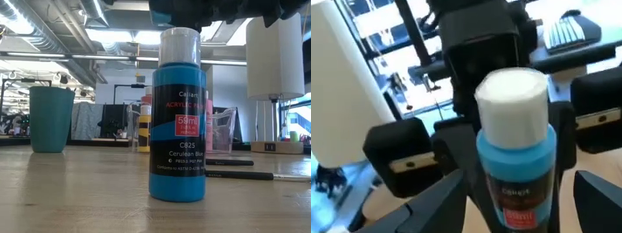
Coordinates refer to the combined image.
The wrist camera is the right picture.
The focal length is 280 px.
Operator: What distance is the bottle at x=513, y=173 from the camera at?
[A] 11 cm
[B] 21 cm
Robot: A
Operator: Can you tell how far the surface at x=608, y=212 is from the camera?
[A] 5 cm
[B] 11 cm
[C] 7 cm
Robot: C
Operator: Let me know how far beyond the surface at x=501, y=229 the surface at x=396, y=56 sits along the viewing direction.
[A] 637 cm
[B] 312 cm
Robot: B
